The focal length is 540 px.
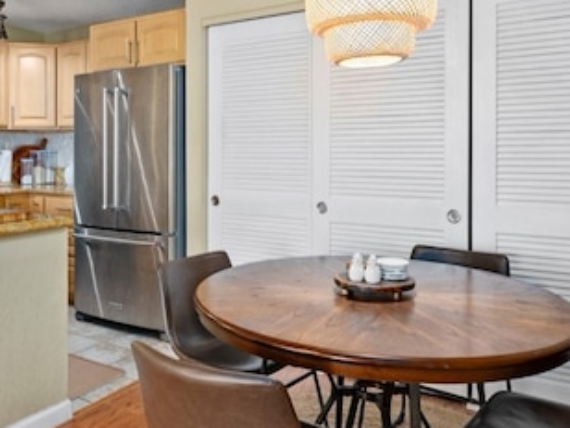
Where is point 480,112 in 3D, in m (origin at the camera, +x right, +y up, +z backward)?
(0.91, 0.49, -2.60)

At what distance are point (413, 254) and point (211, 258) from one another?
0.92 meters

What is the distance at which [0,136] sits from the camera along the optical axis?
16.3 ft

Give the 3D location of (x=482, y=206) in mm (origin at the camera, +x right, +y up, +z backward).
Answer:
(910, 46, -2645)

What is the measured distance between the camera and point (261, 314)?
1532 millimetres

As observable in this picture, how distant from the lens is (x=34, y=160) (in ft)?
16.4

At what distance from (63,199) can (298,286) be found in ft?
9.65

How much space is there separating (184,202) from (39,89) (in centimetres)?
216

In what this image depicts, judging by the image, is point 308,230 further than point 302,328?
Yes

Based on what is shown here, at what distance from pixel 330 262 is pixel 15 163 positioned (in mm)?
3933

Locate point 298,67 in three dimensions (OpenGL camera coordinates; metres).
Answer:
(0.07, 0.83, -3.00)

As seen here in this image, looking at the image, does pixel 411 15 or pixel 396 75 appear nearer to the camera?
pixel 411 15

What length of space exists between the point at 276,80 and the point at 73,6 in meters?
2.27

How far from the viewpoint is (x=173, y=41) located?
349 centimetres

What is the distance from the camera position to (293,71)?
9.92 feet

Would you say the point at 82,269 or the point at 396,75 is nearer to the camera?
the point at 396,75

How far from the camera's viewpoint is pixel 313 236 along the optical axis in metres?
3.09

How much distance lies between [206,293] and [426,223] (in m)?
1.40

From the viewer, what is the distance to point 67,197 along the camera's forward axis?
4143 millimetres

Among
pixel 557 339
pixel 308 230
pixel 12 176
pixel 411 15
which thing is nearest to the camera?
pixel 557 339

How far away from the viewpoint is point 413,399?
1550 mm

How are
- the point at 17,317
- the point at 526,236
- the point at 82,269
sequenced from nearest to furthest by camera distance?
1. the point at 17,317
2. the point at 526,236
3. the point at 82,269

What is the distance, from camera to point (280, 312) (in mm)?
1556
